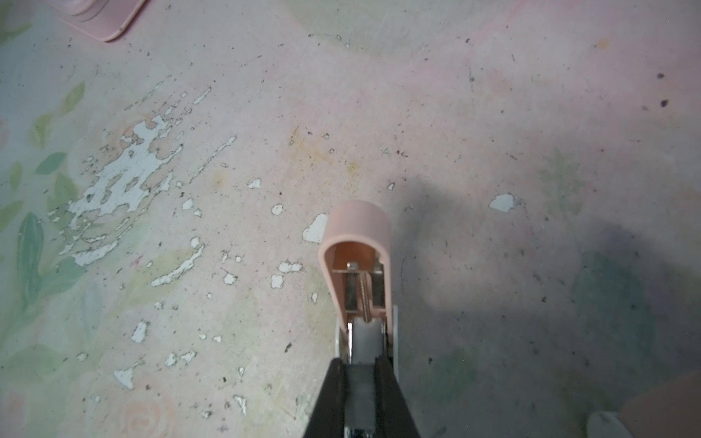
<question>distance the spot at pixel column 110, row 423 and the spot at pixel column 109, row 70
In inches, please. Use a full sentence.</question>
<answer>The segment joining the spot at pixel column 110, row 423 and the spot at pixel column 109, row 70 has a length of 9.4 inches.</answer>
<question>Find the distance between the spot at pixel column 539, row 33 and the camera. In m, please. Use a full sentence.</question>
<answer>In camera coordinates, the spot at pixel column 539, row 33 has a depth of 0.149 meters.</answer>
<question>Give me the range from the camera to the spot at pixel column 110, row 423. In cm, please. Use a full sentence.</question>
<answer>The range from the camera to the spot at pixel column 110, row 423 is 14.1 centimeters.</answer>
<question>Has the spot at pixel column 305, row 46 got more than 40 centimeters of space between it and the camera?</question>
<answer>no</answer>
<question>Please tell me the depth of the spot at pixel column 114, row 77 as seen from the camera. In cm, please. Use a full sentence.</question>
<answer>The camera is separated from the spot at pixel column 114, row 77 by 19.7 centimeters.</answer>
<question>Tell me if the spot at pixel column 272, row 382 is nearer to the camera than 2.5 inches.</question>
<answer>no</answer>
